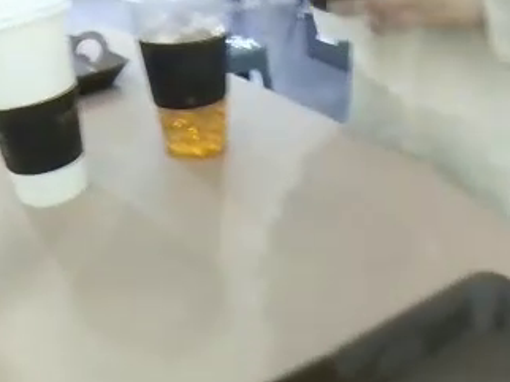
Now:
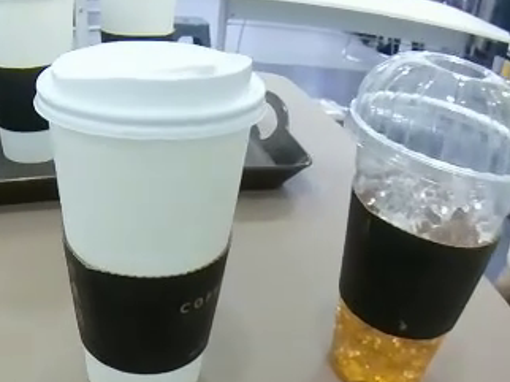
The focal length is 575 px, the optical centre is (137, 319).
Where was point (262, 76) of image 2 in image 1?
[86, 29]
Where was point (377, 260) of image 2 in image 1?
[160, 68]
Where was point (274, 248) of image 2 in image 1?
[117, 114]
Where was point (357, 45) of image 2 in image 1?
out of view
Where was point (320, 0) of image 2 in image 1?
out of view
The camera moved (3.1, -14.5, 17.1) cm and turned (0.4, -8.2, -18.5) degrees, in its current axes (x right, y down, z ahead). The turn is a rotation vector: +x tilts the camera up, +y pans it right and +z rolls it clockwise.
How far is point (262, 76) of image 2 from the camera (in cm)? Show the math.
Same point in image 1: (86, 29)
Lens distortion: too large to triangulate
Depth ≈ 74.0 cm
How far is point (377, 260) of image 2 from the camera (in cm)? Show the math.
Same point in image 1: (160, 68)
Lens distortion: too large to triangulate
Depth ≈ 24.7 cm
